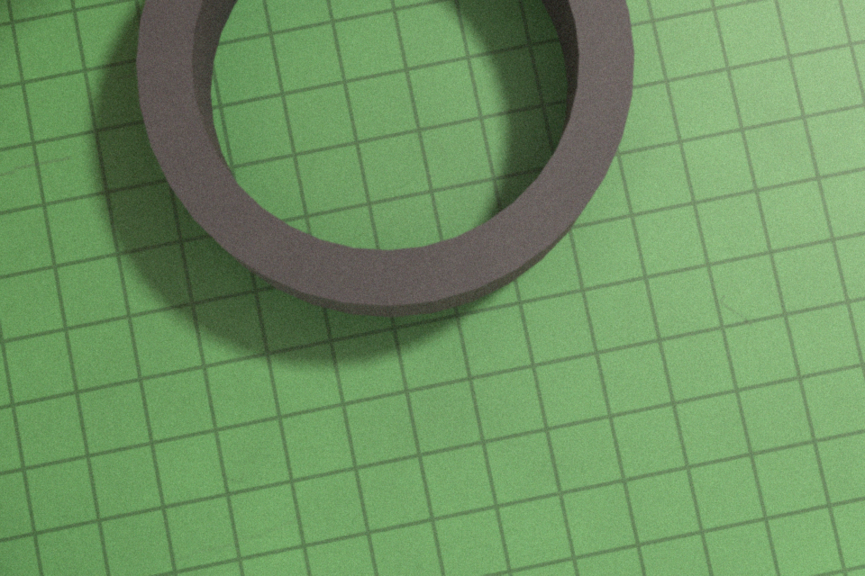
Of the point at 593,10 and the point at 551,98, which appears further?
the point at 551,98

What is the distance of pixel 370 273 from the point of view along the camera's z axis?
27.0cm

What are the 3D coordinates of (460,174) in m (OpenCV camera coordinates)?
(0.006, -0.024, 0.296)

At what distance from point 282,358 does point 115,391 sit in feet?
0.116

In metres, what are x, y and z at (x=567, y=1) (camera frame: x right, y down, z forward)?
(0.027, -0.057, 0.277)

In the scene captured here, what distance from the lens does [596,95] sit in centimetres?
27.3

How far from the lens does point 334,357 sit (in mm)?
292

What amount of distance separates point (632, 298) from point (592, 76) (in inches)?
1.93

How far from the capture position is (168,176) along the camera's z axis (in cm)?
27.2

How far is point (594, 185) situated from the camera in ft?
0.891

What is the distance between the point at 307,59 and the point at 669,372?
101 millimetres

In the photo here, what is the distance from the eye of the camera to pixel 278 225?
27.1 centimetres

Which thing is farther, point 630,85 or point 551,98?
point 551,98

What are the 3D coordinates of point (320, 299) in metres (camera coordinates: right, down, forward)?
(-0.022, 0.002, 0.275)

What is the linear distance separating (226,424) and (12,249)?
59mm

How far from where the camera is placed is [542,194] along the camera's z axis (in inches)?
10.68

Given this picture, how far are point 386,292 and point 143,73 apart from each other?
2.53 inches

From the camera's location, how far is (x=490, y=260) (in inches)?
10.62

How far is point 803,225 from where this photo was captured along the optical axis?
0.295 meters

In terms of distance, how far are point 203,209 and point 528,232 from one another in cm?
6.3
